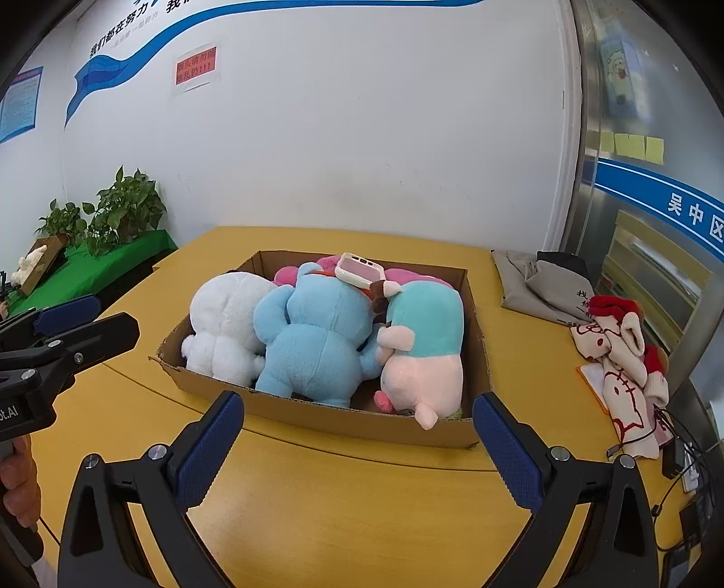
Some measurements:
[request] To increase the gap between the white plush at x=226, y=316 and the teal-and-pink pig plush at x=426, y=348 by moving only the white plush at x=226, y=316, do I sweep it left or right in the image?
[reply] Left.
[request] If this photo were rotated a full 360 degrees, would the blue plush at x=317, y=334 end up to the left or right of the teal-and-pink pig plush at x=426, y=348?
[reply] Left.
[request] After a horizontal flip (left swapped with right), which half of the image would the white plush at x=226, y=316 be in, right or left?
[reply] Right.
